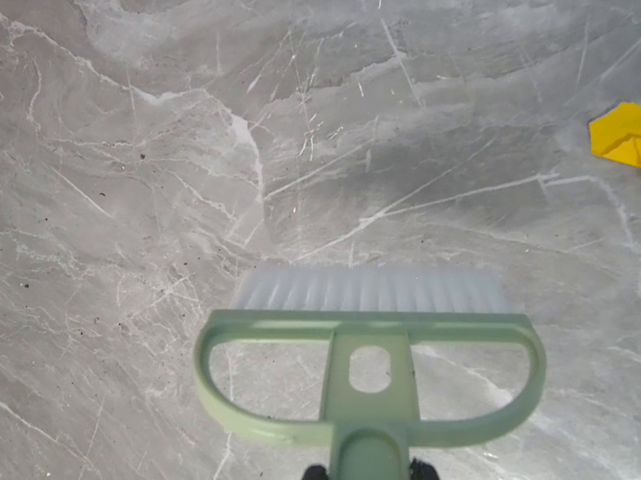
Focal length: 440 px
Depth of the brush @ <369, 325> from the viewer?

Approximately 0.12m

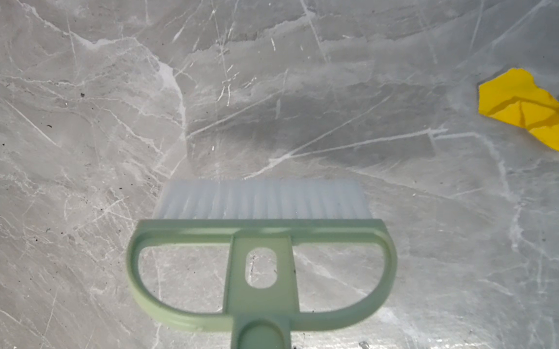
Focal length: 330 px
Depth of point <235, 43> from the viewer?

Approximately 0.21m

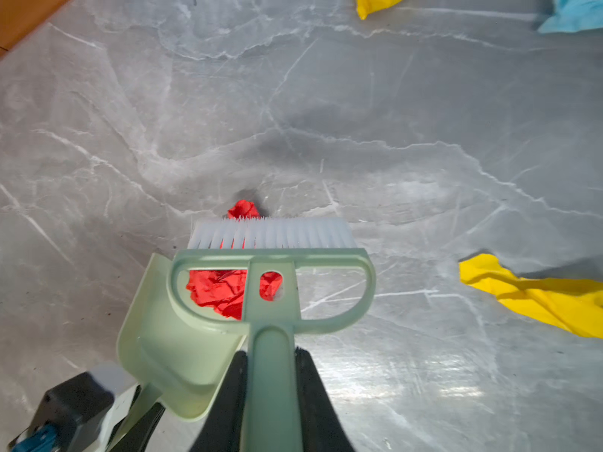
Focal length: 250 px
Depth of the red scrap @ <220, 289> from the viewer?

Approximately 0.24m

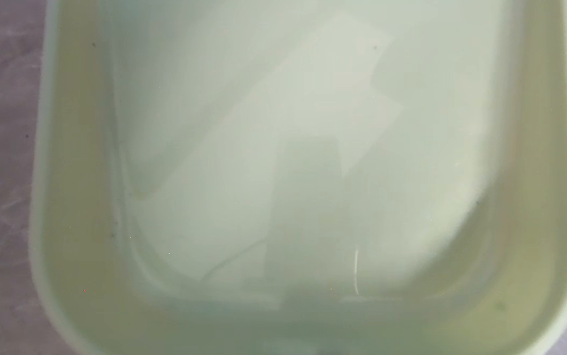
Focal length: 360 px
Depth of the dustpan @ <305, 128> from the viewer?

Approximately 0.11m

